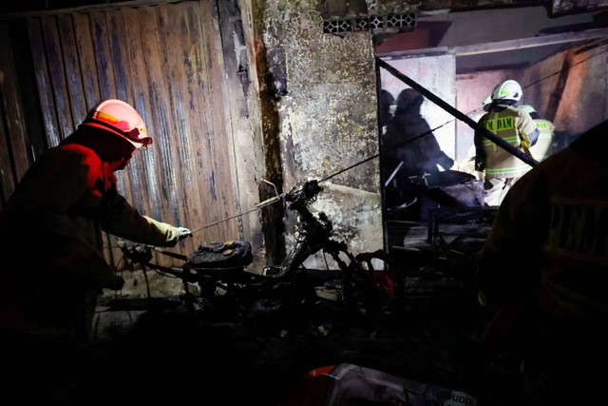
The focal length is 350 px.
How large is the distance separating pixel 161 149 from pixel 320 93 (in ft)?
7.45

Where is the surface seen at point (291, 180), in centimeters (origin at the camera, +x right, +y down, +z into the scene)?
(-16, -29, 451)

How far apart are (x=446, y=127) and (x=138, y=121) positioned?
32.9 feet

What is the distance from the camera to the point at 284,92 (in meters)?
4.31

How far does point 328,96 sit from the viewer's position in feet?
14.1

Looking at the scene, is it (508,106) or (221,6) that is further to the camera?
(508,106)

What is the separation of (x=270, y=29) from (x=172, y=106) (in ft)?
5.31

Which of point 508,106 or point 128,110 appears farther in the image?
point 508,106

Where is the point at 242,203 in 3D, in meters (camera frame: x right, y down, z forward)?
(-0.84, 0.01, 4.80)

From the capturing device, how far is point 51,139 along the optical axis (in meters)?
4.73

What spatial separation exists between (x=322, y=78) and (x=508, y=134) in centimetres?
488

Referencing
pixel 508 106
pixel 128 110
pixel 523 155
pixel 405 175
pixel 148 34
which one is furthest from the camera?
pixel 405 175

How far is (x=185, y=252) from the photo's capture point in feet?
16.9

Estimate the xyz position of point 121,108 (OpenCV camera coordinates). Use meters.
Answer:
(-1.64, -0.85, 3.15)

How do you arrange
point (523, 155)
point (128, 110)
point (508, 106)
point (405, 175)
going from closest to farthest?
1. point (128, 110)
2. point (523, 155)
3. point (508, 106)
4. point (405, 175)

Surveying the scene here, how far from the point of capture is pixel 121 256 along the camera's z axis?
505 cm

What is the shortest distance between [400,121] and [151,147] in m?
8.28

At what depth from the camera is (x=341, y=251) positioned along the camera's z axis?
4266mm

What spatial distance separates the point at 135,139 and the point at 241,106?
1608mm

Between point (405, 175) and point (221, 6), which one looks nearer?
point (221, 6)

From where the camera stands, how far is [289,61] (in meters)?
4.25

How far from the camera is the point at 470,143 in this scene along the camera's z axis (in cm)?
1478

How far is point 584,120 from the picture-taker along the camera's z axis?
38.4 feet
